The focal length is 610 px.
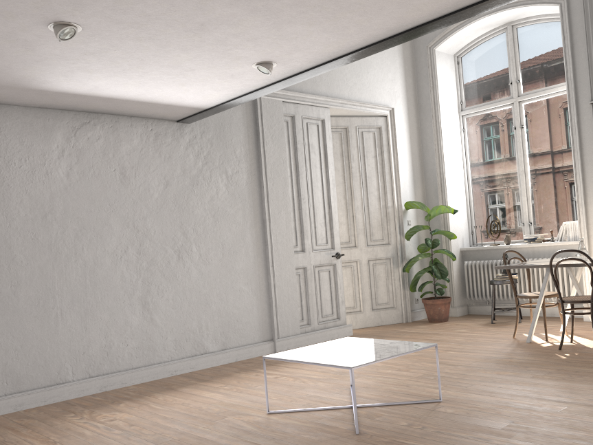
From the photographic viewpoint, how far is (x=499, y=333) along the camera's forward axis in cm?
664

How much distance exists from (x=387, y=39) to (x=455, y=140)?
16.1 ft

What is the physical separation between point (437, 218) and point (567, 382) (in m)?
4.41

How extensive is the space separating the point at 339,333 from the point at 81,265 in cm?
324

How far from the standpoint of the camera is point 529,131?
8.03 metres

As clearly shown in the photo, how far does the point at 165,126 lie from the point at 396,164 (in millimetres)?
3494

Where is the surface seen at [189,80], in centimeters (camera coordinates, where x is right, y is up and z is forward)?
(-82, 109, 473)

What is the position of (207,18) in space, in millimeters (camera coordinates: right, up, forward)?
(-508, 1163, 3516)

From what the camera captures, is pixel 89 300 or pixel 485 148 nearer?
pixel 89 300

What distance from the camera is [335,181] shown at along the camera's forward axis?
8012 mm

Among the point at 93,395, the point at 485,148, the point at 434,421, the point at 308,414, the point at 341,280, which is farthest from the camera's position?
the point at 485,148

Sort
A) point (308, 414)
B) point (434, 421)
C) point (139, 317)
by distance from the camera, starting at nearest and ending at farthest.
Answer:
1. point (434, 421)
2. point (308, 414)
3. point (139, 317)

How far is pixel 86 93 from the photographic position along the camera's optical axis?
4875 mm

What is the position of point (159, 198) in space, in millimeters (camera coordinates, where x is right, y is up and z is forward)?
(-1310, 230, 5895)

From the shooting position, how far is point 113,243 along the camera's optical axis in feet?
18.2

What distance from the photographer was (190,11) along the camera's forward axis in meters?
3.40

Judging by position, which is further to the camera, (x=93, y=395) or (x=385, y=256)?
(x=385, y=256)

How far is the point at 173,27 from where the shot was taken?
11.9 feet

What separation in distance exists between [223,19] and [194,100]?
1.85m

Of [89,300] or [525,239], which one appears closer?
[89,300]

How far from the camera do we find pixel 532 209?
802cm

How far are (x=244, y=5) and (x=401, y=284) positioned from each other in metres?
5.48

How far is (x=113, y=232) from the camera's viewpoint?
18.2 feet
